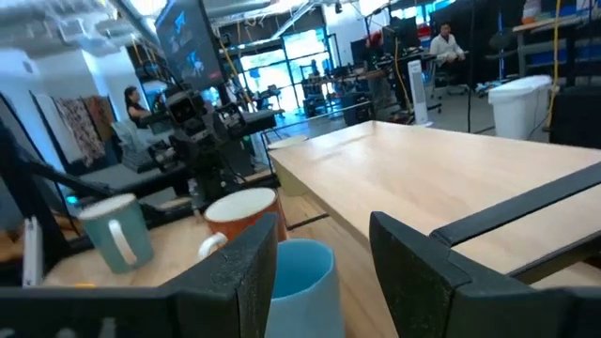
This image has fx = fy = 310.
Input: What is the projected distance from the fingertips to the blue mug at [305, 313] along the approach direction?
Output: around 9.4 cm
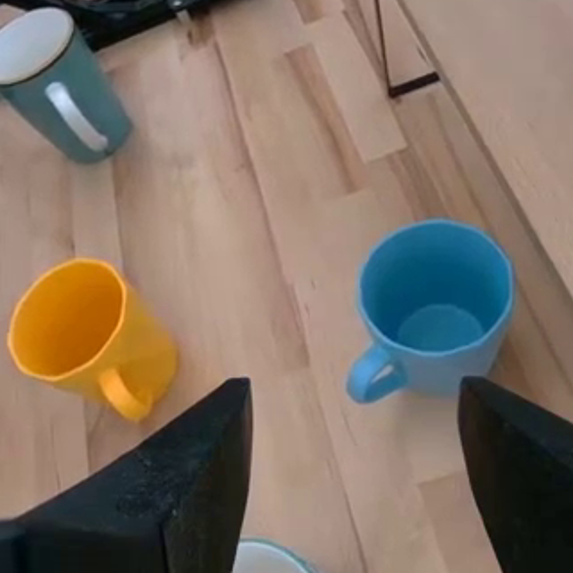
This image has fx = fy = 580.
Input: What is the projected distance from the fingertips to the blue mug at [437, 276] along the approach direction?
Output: around 27.2 cm
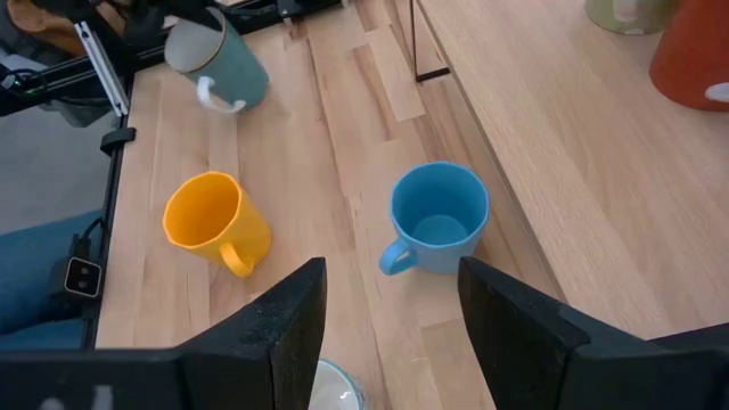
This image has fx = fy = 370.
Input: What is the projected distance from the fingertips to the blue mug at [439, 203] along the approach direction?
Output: around 27.9 cm
